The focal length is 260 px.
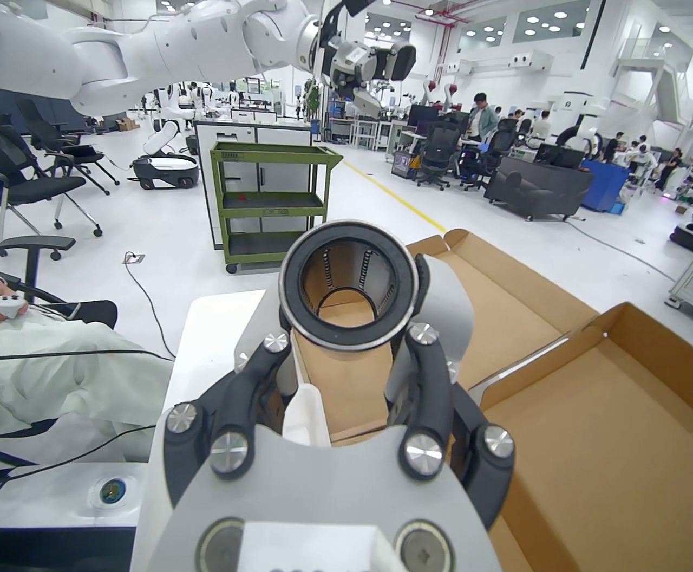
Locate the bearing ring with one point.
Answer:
(347, 339)

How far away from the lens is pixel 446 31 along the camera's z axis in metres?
5.405

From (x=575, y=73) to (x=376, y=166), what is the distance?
4208 millimetres

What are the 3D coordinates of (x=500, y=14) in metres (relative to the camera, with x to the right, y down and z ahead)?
(3.400, -5.453, 4.912)

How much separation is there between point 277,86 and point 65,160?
4.080 metres

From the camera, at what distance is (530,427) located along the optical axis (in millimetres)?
305

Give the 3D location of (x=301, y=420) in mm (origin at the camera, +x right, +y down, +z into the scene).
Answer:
(-58, 220, 383)

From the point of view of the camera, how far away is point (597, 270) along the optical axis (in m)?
1.913

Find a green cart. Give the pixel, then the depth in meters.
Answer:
(269, 199), 1.616 meters

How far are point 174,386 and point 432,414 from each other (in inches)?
19.83

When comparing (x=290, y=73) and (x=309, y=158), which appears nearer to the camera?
(x=309, y=158)

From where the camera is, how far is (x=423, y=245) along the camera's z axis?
603mm

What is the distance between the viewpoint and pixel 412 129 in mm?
3624

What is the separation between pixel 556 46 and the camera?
4.393m

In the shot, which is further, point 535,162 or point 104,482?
point 535,162

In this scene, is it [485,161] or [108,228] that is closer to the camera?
[108,228]

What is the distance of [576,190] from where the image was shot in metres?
2.456

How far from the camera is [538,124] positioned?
8.462 ft

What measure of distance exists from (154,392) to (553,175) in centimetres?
329.1
